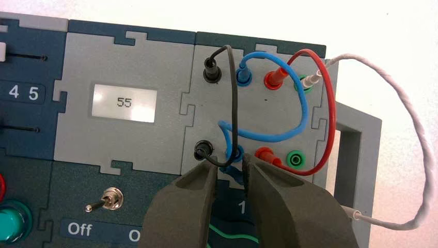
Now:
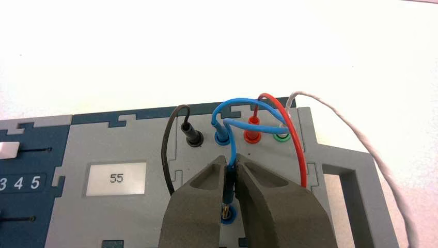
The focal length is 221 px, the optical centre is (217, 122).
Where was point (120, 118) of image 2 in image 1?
[127, 35]
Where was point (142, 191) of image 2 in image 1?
[152, 120]
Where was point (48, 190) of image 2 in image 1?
[50, 104]
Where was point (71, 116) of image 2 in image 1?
[67, 21]
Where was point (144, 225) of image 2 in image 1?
[153, 152]
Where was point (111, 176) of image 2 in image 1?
[118, 99]
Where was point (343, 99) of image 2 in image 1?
[363, 51]
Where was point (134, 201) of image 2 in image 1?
[142, 128]
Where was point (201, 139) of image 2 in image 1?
[219, 76]
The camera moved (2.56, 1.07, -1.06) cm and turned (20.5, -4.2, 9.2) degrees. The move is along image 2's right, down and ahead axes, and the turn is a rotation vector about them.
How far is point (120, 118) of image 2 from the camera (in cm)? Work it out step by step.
Same point in image 1: (127, 35)
Lens distortion: small
With the camera's turn undone = (127, 35) rotated by (-20.5, 4.2, -9.2) degrees = (145, 132)
Disparity in x = 145 - 120 = 25 px
Pixels from centre = 145 - 217 = -72 px
Depth = (focal length * move right - pixels from centre * move ahead) / disparity = (221 * 2.56 - (-72) * (-1.06)) / 25 = (565.76 - 76.32) / 25 = 489.44 / 25 = 19.6 cm
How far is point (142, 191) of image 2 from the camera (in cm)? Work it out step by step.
Same point in image 1: (152, 120)
Lens distortion: small
With the camera's turn undone = (152, 120) rotated by (-20.5, 4.2, -9.2) degrees = (173, 211)
Disparity in x = 173 - 142 = 31 px
Pixels from centre = 173 - 217 = -44 px
Depth = (focal length * move right - pixels from centre * move ahead) / disparity = (221 * 2.56 - (-44) * (-1.06)) / 31 = (565.76 - 46.64) / 31 = 519.12 / 31 = 16.7 cm
